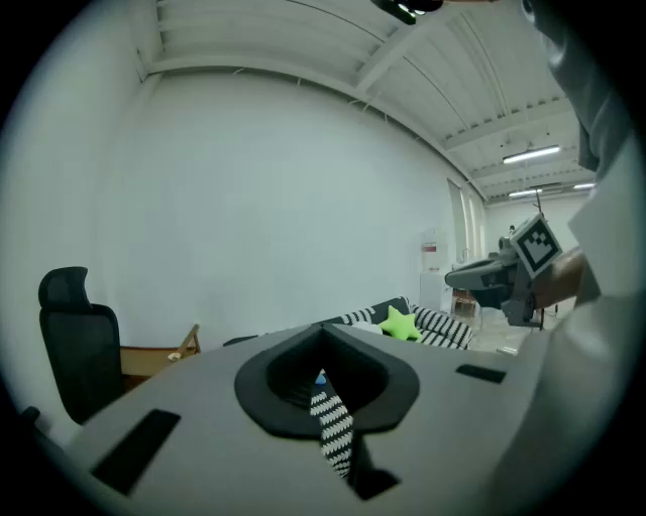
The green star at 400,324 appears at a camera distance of 110.4 cm.
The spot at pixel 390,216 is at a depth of 142.5 cm.
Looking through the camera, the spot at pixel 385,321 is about 115.9 cm away.
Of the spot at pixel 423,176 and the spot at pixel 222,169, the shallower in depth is the spot at pixel 222,169.
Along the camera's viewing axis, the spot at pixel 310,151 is 107.2 cm out.
